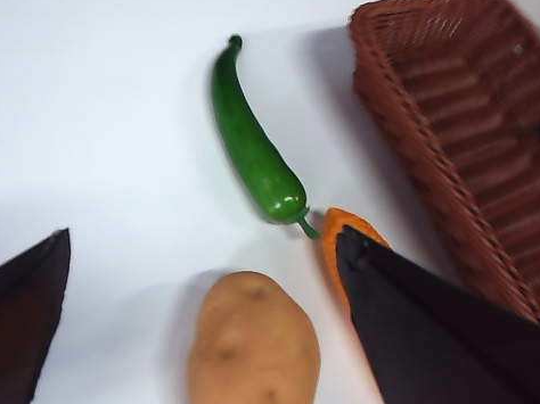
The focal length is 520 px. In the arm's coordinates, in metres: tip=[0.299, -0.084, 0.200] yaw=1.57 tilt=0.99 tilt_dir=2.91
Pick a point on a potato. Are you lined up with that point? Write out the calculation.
Potato: pixel (255, 346)
Where the gripper would land, going straight down: (93, 372)
Gap right in the image ≈ 0.063 m
Gap up in the image ≈ 0.003 m
Image right, in the arm's axes = (cos(yaw), sin(yaw)) = (cos(1.57), sin(1.57)) = (0.001, 1.000)
Image up, in the arm's axes = (-sin(yaw), cos(yaw)) = (-1.000, 0.001)
Move = gap right × image right + gap up × image up = 0.063 × (0.001, 1.000) + 0.003 × (-1.000, 0.001) = (-0.003, 0.063) m
Goal = tip + move = (0.299, -0.084) + (-0.003, 0.063) = (0.296, -0.021) m
Length of the move = √((-0.003)² + 0.063²) = 0.063 m
Lined up (within 0.02 m)? 0.063 ≥ 0.02, so no
